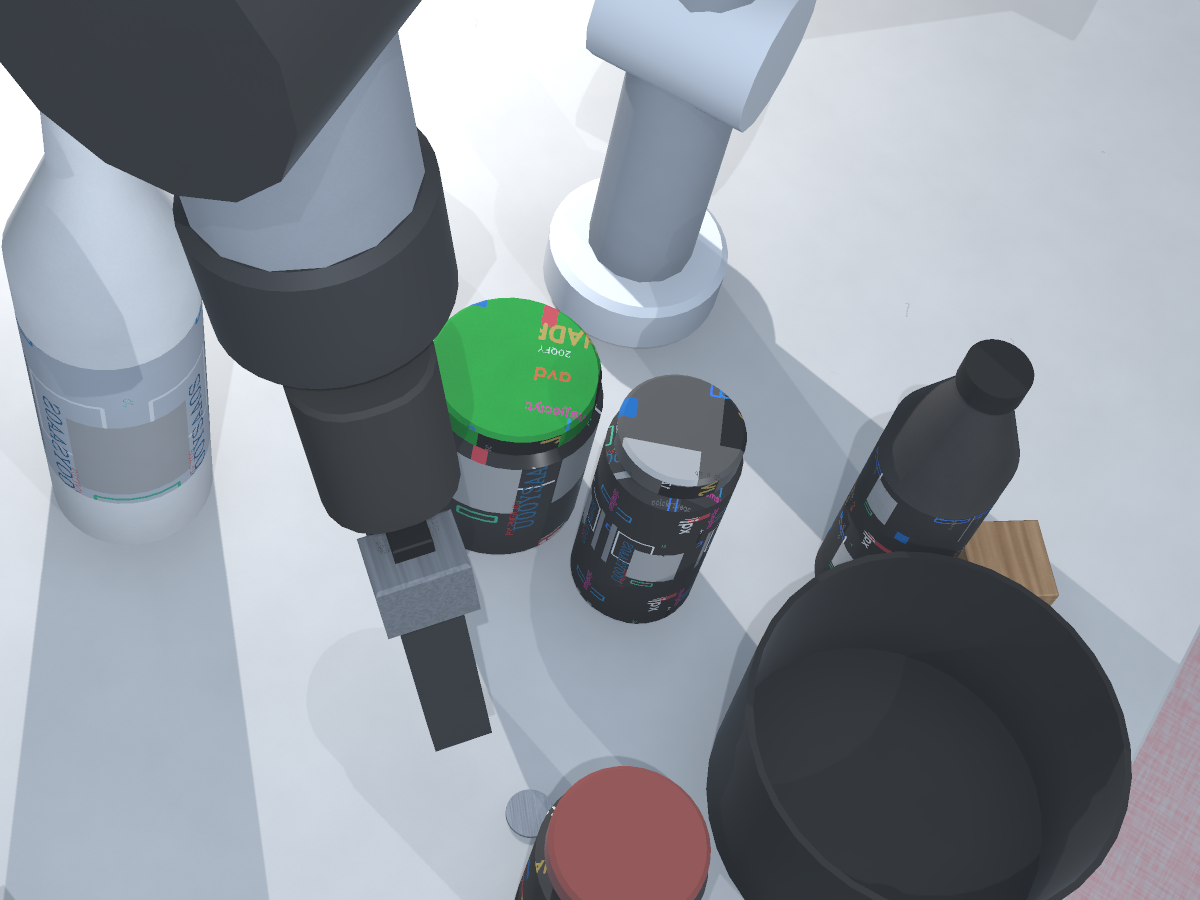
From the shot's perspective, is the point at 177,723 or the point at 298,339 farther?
the point at 177,723

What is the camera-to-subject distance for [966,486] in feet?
2.508

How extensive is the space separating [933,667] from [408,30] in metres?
0.485

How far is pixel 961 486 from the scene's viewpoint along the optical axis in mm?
764

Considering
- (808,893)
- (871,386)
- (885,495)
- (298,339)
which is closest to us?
(298,339)

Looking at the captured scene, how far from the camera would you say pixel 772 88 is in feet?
2.702

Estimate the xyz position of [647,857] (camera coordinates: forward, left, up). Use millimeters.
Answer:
(689, -19, -160)

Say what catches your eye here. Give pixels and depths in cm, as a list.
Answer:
- jar [657, 497]: 75.8 cm
- coin [527, 812]: 79.9 cm

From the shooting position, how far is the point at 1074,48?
1.124 meters

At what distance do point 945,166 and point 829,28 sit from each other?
123 millimetres

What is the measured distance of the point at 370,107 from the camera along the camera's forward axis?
364mm

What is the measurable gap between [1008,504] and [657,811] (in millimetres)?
323

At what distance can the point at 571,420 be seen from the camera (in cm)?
78.7

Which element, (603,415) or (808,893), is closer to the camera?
(808,893)

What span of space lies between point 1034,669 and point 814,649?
10.5cm

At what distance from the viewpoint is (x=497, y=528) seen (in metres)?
0.839

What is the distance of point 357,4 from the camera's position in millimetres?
328

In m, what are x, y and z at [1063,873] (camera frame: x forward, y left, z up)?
(0.772, -0.204, -0.186)
